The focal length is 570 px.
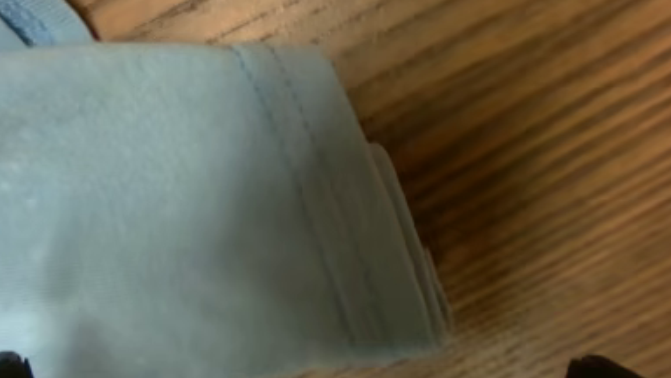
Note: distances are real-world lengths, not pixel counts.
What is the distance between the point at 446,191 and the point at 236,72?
0.166 ft

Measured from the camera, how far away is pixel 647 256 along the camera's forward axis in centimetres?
12.6

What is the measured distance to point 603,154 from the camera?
12.2cm

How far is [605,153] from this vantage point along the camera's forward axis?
4.79 inches

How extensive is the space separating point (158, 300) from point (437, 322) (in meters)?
0.06

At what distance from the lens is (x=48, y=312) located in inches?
4.86

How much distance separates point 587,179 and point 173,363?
9.9 cm

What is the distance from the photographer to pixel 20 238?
11.9 cm

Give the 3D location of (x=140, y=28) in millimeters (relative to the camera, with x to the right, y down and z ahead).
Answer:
(-41, -34, 116)

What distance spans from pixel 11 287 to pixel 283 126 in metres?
0.07

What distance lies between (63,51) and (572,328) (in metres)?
0.12

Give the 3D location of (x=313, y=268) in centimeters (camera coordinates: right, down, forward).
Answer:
(-0.5, 1.7, 12.3)

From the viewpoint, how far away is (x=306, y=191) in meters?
0.12

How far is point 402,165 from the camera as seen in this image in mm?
122

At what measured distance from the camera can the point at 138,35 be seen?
116mm

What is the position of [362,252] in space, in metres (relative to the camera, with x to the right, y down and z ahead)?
(0.006, 0.014, 0.122)

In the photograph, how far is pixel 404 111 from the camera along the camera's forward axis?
0.12 meters

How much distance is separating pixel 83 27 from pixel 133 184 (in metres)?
0.04
